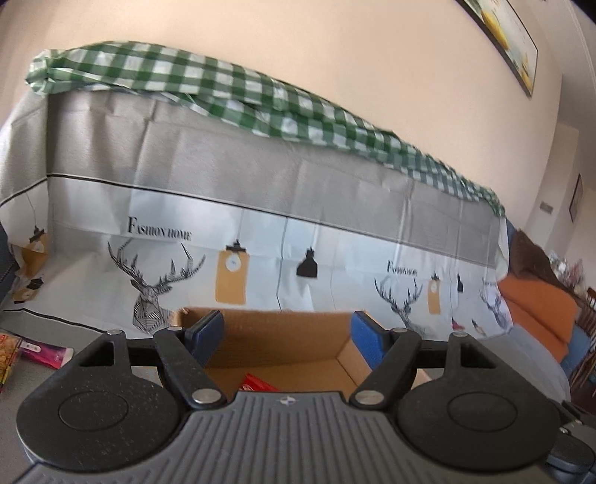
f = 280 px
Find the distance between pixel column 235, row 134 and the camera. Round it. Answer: About 0.49 m.
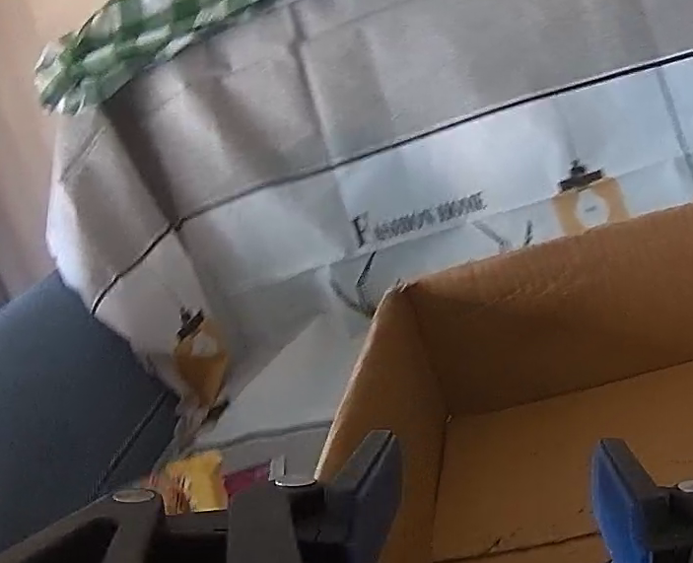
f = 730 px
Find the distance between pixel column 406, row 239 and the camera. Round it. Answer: About 0.69 m.
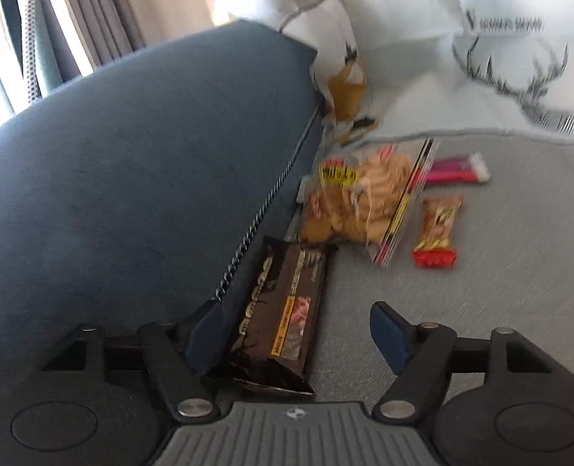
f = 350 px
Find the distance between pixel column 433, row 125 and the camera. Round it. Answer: About 0.32 m.
